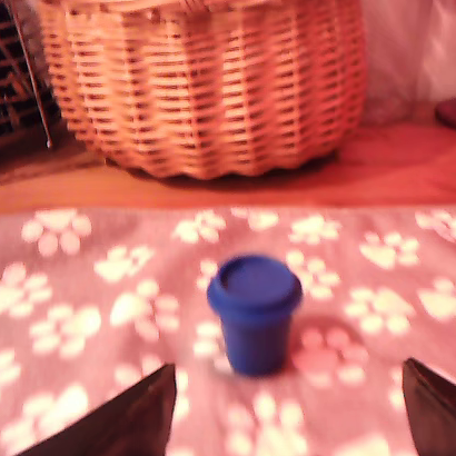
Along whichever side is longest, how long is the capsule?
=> In real life, the capsule is about 4.8 cm long.
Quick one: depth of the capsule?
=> The z-distance from the camera to the capsule is 17.8 cm.
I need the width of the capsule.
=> Side to side, the width of the capsule is about 3.1 cm.
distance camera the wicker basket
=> The distance between the camera and the wicker basket comes out to 28.8 cm.
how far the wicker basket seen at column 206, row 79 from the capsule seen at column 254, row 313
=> The distance of the wicker basket from the capsule is about 16.8 cm.
